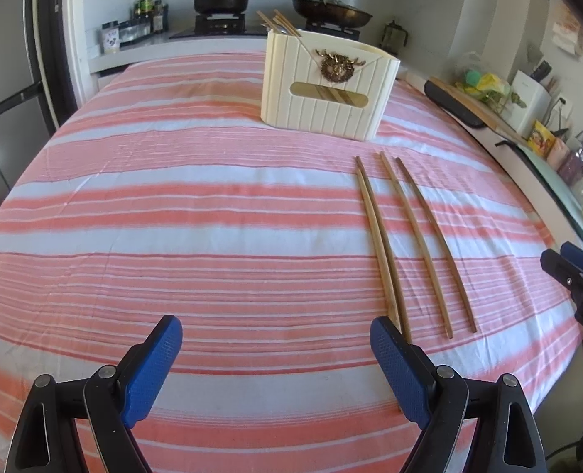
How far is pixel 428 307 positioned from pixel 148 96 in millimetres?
487

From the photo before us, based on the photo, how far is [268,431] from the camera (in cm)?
10.7

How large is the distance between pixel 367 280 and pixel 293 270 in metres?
0.06

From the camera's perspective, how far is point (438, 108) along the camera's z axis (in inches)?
22.51

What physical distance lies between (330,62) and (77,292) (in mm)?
324

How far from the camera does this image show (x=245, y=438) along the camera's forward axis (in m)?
0.10

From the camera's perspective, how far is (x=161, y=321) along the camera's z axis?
0.10 m

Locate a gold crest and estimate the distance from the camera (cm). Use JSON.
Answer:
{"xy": [337, 68], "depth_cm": 24.2}

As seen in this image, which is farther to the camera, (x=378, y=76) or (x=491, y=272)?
(x=378, y=76)

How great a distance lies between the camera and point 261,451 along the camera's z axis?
0.10m

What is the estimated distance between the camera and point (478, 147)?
456 mm

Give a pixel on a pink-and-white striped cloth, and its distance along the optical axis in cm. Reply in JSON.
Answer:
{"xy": [152, 206], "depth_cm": 19.4}

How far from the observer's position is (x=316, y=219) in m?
0.21

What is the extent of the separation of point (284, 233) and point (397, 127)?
31.9cm

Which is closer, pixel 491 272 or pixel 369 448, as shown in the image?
pixel 369 448

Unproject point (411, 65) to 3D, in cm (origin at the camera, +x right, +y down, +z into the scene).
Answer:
(52.7, -73.7, 83.6)

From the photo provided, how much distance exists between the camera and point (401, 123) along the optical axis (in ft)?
1.30

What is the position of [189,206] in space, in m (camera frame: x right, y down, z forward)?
(-0.085, -0.026, 0.200)
